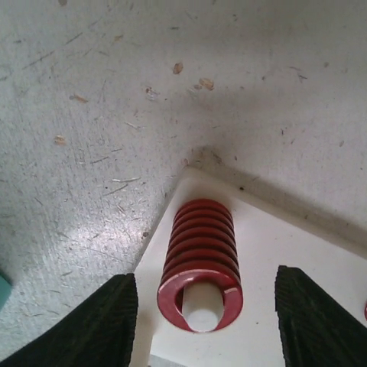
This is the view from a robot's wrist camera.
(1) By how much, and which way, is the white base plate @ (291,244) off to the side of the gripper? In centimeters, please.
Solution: right by 4.8 centimeters
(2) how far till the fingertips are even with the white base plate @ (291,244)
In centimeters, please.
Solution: approx. 5.6 centimeters
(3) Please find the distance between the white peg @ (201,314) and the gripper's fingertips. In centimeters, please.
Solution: approx. 0.9 centimeters
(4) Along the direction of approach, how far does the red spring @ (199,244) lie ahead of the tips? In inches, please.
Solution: approx. 0.6 inches
